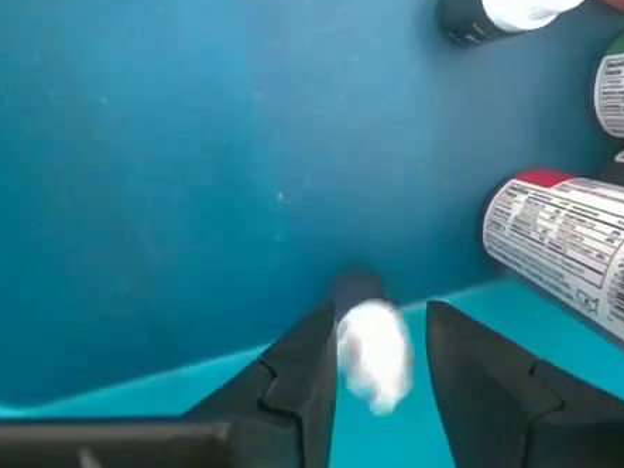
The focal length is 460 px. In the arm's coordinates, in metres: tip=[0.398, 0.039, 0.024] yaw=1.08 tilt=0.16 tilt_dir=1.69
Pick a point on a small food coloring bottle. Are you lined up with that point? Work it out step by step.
Small food coloring bottle: pixel (376, 355)
Spot straight below the gripper: (381, 316)
Gap right in the image ≈ -0.003 m
Gap up in the image ≈ -0.006 m
Image right, in the arm's axes = (cos(yaw), sin(yaw)) = (cos(1.08), sin(1.08)) = (0.471, 0.882)
Image up, in the arm's axes = (-sin(yaw), cos(yaw)) = (-0.882, 0.471)
Move = gap right × image right + gap up × image up = -0.003 × (0.471, 0.882) + (-0.006) × (-0.882, 0.471) = (0.004, -0.005) m
New position = tip + move = (0.398, 0.039) + (0.004, -0.005) = (0.402, 0.034) m
Distance to move = √(0.004² + (-0.005)²) = 0.006 m
Lined up (within 0.02 m)? 0.006 < 0.02, so yes
